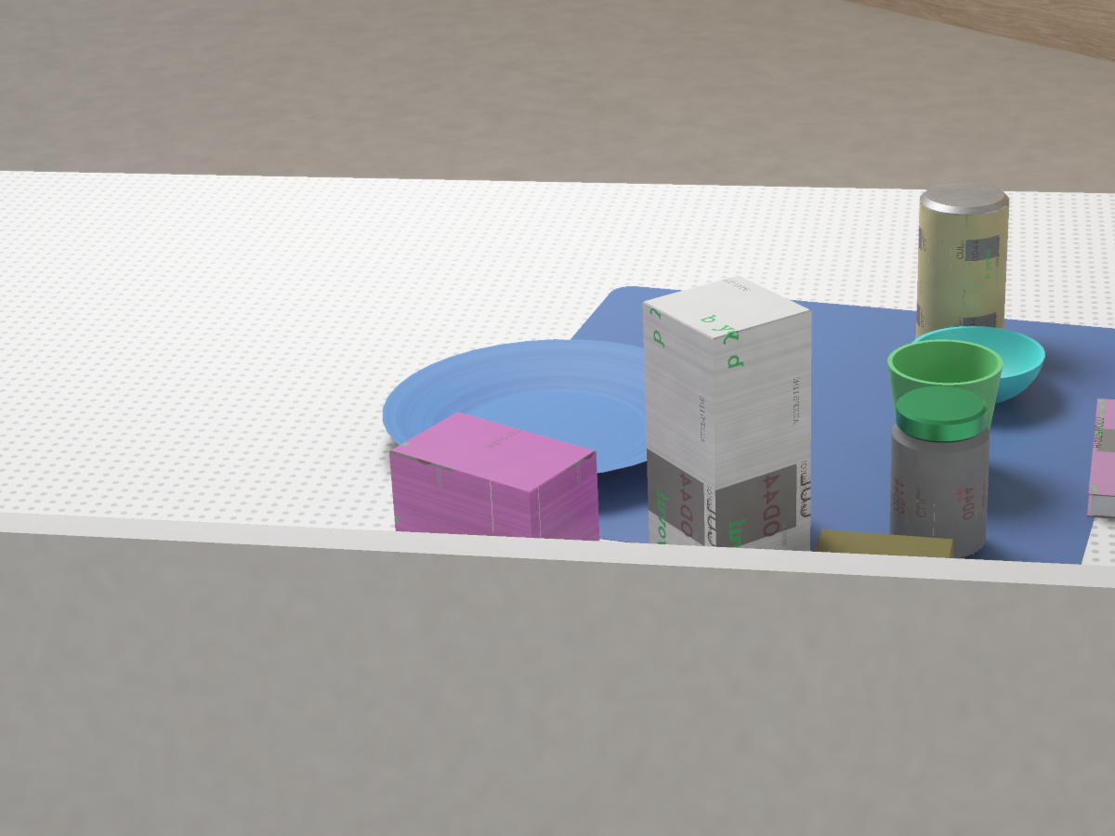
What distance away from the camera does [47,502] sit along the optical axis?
1.581 metres

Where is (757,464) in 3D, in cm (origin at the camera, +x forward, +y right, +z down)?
(136.9, 11.9, 2.8)

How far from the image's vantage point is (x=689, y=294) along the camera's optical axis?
137.9 centimetres

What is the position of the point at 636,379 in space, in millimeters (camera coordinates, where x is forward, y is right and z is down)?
(1697, 59, -28)

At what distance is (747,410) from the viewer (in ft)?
4.427

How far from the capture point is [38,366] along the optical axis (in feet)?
5.907

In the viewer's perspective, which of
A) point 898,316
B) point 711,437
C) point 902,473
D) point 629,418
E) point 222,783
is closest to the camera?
point 222,783

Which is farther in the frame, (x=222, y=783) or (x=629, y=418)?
(x=629, y=418)

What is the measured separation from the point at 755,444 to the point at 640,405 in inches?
12.43

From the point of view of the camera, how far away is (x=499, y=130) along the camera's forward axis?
15.937ft

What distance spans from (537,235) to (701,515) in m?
0.687

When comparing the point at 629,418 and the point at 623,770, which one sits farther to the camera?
the point at 629,418

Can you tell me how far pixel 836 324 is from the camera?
1.810m

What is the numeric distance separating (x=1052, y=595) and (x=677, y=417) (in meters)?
0.394

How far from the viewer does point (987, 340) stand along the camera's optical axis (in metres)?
1.707

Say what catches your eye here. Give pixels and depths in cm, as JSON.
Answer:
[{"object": "jar", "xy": [940, 467], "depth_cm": 141.6}, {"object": "box", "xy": [728, 417], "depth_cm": 134.4}]

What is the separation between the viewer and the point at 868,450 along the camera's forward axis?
63.11 inches

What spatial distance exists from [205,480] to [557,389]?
10.75 inches
